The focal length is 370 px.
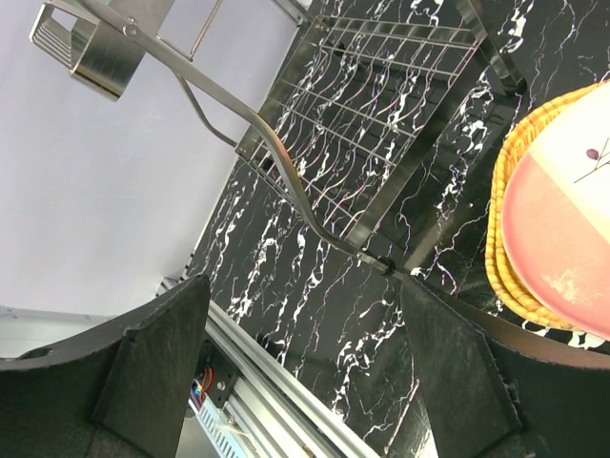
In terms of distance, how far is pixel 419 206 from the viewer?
1.523ft

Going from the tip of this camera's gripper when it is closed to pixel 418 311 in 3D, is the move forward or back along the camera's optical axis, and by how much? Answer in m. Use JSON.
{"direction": "back", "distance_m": 0.024}

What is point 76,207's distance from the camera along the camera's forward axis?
0.75 meters

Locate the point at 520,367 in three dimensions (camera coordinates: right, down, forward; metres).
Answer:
(0.038, 0.024, 0.066)

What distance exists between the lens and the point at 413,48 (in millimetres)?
569

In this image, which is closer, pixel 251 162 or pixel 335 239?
pixel 335 239

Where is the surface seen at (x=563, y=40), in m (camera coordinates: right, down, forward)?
(0.281, -0.212, 0.406)

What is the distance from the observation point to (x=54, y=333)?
0.79 m

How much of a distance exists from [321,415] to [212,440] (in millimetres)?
231

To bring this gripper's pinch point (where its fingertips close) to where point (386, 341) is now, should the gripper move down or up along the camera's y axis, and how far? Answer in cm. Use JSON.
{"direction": "down", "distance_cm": 10.6}

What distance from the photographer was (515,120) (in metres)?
0.41

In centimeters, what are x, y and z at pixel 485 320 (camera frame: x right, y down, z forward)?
(4.5, 2.2, 9.4)

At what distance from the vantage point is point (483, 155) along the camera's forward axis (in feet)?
1.40

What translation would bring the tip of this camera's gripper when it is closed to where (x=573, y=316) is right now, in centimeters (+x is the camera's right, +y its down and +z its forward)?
(18.1, 3.7, 10.1)

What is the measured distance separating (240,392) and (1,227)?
21.43 inches

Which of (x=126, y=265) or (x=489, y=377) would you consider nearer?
(x=489, y=377)

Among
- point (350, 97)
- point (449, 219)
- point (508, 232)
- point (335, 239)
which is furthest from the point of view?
point (350, 97)

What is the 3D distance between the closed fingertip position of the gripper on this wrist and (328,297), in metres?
0.38

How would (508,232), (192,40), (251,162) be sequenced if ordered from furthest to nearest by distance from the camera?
(192,40)
(251,162)
(508,232)

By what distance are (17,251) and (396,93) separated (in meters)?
0.75

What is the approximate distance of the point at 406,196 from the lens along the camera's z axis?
0.48m

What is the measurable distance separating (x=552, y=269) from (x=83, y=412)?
302 mm

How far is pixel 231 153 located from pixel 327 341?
54.9cm

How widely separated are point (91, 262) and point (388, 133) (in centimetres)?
66.7

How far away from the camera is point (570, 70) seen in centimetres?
39.0

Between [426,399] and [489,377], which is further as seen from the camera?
[426,399]

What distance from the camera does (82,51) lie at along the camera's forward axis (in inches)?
9.32
